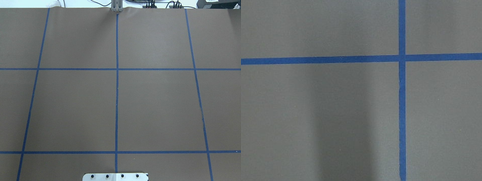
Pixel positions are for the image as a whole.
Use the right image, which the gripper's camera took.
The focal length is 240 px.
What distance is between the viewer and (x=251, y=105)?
1.293ft

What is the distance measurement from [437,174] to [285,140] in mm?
248

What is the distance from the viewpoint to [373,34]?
1.174 ft

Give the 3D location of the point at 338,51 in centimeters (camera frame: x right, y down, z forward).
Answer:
(-3.5, -6.1, 36.7)

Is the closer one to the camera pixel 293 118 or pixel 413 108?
pixel 413 108

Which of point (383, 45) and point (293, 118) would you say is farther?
point (293, 118)

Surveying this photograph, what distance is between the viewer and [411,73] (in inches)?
14.00

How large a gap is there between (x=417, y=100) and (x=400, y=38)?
0.098 metres

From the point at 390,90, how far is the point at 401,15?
115 mm

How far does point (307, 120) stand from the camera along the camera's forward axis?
0.384m

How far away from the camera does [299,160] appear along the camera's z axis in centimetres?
39.2

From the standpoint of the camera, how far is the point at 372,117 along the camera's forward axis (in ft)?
1.213

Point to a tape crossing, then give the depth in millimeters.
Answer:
(401, 58), 355 millimeters

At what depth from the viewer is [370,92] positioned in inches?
14.43

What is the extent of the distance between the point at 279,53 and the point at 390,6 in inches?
7.38

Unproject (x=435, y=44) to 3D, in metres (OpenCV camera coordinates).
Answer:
(0.111, -0.069, 0.347)

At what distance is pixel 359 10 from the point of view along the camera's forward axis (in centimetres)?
35.7

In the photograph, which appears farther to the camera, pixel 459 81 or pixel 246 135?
pixel 246 135
